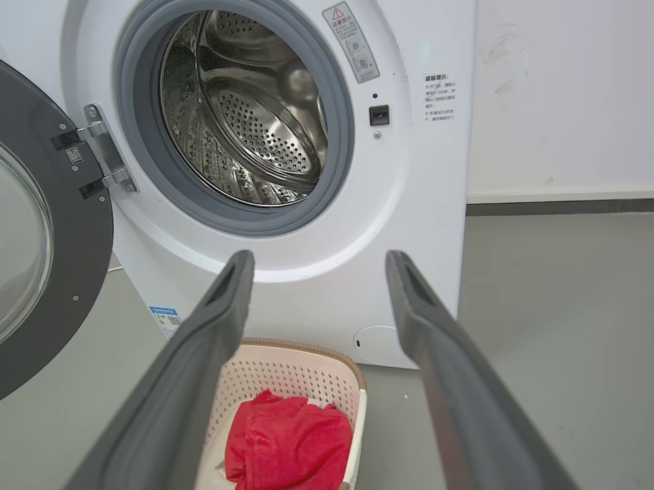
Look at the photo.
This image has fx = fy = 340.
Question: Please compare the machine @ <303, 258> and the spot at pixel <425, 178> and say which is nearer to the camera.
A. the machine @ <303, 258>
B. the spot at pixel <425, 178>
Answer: B

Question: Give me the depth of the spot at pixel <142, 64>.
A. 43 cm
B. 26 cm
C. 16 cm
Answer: A

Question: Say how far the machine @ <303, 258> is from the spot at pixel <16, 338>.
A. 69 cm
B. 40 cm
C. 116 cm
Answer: B

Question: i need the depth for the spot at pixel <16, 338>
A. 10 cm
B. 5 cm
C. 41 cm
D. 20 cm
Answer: C

